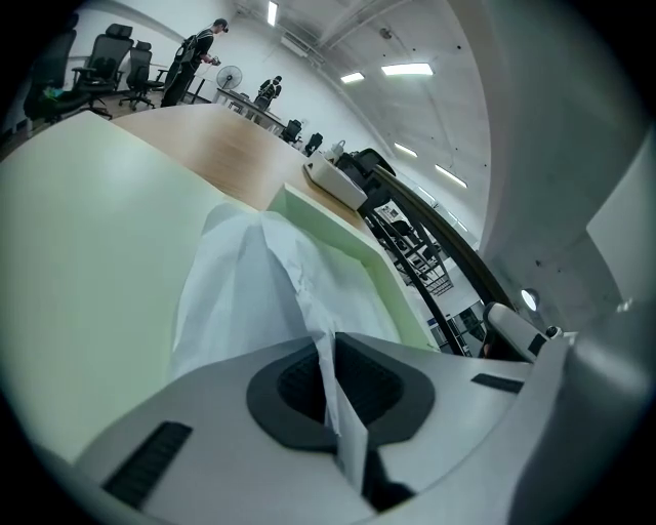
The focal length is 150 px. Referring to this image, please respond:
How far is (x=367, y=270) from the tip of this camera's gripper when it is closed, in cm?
16.7

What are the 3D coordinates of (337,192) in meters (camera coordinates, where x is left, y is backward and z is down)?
(-0.033, -0.557, -0.259)

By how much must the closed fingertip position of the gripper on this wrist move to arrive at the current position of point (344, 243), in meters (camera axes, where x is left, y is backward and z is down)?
(-0.016, -0.124, -0.079)

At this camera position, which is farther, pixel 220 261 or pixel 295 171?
pixel 295 171

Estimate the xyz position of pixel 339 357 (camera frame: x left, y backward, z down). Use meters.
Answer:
(-0.007, -0.093, 0.064)

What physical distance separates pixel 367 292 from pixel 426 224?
21.73 inches

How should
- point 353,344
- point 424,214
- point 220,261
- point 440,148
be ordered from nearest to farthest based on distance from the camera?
point 353,344 < point 220,261 < point 424,214 < point 440,148

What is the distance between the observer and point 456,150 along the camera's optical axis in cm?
306.1

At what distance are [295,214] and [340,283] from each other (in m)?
0.104

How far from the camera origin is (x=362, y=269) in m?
0.245

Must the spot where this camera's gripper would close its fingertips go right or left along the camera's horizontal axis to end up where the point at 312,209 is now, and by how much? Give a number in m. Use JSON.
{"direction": "left", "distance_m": 0.030}

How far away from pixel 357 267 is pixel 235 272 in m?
0.170

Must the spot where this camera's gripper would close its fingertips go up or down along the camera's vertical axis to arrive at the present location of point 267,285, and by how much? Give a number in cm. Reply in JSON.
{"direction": "up", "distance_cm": 3.2}

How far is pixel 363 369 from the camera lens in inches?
2.92

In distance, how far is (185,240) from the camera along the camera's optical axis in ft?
0.312

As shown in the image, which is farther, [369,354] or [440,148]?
[440,148]

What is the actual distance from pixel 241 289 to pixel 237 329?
0.107ft

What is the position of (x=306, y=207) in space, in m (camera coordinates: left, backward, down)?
(0.028, -0.189, -0.067)

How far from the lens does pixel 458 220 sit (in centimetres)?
417.7

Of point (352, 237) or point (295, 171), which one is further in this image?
point (295, 171)

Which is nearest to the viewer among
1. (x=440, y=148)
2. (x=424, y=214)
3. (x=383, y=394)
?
(x=383, y=394)

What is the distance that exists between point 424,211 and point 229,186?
688 mm

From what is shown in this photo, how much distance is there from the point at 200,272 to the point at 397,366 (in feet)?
0.500

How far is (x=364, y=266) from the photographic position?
262 mm

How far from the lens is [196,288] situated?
10.1 centimetres

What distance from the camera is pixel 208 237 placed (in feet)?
0.372

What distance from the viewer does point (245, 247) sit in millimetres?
132
